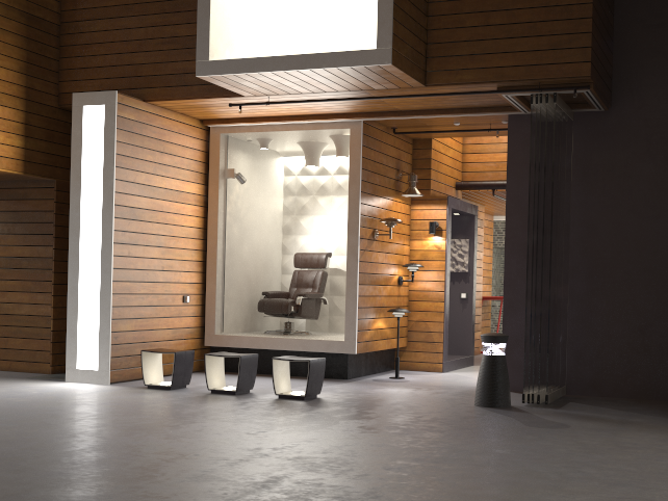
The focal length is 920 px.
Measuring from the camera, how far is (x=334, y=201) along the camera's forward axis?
1259 centimetres

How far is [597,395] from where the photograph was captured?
952cm

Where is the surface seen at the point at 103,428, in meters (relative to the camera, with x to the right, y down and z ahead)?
(-1.70, 1.32, 6.91)

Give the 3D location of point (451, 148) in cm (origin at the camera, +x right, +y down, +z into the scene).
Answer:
(165, -144, 1293)

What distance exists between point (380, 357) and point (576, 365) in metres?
2.88

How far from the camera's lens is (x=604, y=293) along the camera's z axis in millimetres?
9550

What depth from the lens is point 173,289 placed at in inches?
427

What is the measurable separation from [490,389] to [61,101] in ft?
19.4

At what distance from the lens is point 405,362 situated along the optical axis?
477 inches

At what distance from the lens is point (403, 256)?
1193 centimetres

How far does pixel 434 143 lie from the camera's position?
12199mm

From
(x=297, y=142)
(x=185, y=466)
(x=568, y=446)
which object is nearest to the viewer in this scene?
(x=185, y=466)

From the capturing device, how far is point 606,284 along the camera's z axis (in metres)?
9.54

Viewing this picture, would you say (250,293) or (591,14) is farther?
(250,293)

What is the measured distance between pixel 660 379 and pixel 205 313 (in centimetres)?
540

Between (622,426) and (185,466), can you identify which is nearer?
(185,466)

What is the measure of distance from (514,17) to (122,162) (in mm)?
4344

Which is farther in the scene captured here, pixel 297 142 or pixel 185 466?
pixel 297 142

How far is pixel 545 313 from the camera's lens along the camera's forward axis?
8.82m

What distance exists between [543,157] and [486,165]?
4.36 m

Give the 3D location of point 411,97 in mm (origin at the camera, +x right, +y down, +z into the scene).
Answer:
(769, -1513, 9141)

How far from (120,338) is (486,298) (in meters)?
7.80

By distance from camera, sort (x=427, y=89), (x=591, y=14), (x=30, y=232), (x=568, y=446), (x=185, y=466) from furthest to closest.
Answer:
(x=30, y=232) → (x=427, y=89) → (x=591, y=14) → (x=568, y=446) → (x=185, y=466)
